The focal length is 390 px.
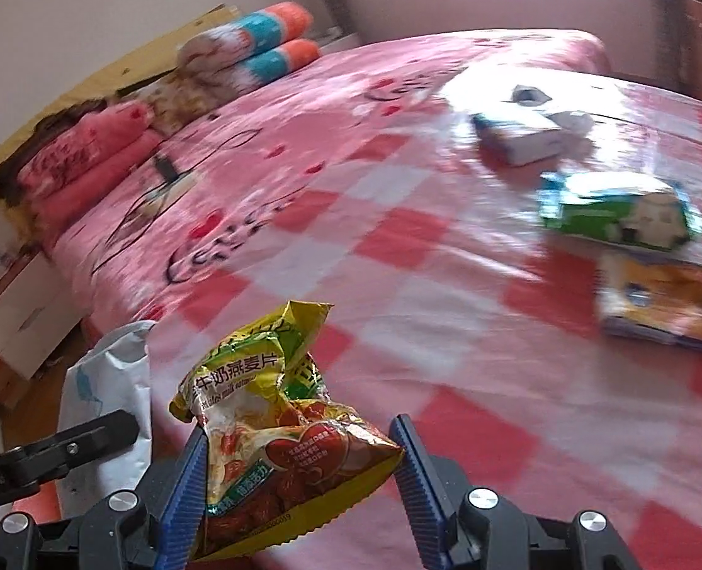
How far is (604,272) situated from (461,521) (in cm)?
16.5

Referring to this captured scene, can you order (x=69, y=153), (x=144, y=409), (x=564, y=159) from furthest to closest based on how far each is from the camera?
(x=69, y=153) → (x=564, y=159) → (x=144, y=409)

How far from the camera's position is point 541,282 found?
0.649 ft

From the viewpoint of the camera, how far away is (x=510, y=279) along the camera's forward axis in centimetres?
20.7

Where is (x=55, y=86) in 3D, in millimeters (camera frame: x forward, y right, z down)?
(1455, -1549, -1165)

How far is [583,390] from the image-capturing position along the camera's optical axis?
0.484ft

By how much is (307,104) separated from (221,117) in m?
0.598

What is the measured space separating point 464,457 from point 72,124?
6.113 feet

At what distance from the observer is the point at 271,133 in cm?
95.9

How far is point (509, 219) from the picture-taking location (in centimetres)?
24.3

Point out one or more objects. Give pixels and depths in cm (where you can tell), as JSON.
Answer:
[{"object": "orange-and-white wrapper", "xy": [658, 302]}, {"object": "blue-and-white box", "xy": [519, 135], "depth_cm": 27.0}, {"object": "crumpled yellow snack bag", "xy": [286, 434], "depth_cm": 9.4}, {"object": "red-and-white checked cloth", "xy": [588, 478], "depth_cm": 12.0}, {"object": "green wrapper", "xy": [620, 214], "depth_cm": 17.8}]

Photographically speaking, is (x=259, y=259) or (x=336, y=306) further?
(x=259, y=259)

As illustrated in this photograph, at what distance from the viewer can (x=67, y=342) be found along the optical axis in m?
1.517

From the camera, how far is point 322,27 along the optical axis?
2.514 meters

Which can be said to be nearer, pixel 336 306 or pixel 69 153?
pixel 336 306

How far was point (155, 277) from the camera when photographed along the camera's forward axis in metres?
0.584

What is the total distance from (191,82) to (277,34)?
0.522 m

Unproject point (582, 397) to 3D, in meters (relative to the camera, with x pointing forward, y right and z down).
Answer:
(0.145, 0.104, 0.046)
